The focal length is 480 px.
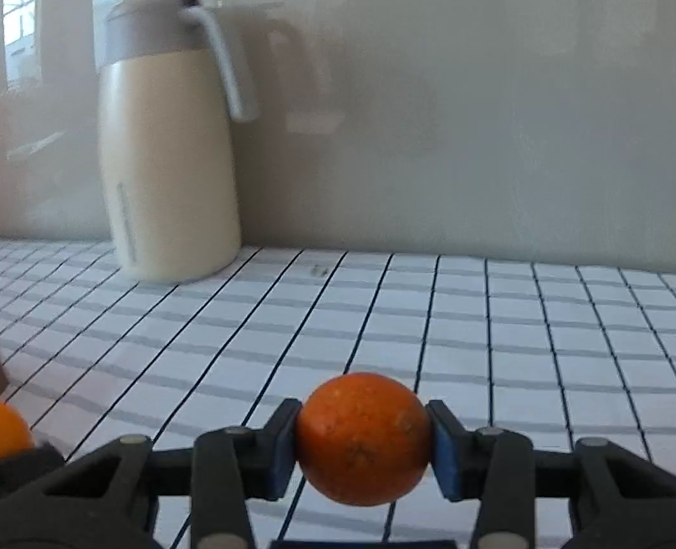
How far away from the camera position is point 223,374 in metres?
0.314

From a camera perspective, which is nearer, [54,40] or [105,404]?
[105,404]

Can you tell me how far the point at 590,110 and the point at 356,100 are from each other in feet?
0.748

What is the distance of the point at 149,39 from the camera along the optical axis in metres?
0.361

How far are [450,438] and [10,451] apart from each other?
0.457 ft

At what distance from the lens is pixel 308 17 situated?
42.3 centimetres

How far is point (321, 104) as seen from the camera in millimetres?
456

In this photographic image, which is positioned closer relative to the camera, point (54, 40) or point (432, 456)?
point (432, 456)

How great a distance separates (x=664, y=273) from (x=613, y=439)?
27.6 centimetres

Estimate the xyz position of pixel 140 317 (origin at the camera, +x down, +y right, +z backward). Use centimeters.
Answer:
(3.6, -17.3, -39.1)

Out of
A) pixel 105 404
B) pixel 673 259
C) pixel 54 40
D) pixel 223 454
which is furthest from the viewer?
pixel 54 40

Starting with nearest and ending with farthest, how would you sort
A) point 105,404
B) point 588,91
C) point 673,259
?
point 105,404
point 588,91
point 673,259

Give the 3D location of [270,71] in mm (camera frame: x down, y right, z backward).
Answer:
(-208, -71, -454)

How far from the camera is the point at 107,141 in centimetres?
40.1

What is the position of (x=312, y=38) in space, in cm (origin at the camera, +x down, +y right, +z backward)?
(-23.4, -2.8, -43.1)

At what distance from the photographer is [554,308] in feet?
1.210

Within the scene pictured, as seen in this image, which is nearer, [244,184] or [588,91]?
[588,91]

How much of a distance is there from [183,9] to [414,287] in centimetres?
32.7

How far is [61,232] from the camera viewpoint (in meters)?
0.608

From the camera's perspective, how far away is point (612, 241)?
43.2cm

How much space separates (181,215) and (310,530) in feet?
1.012

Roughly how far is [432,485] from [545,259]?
0.319 m

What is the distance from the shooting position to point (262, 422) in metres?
0.269
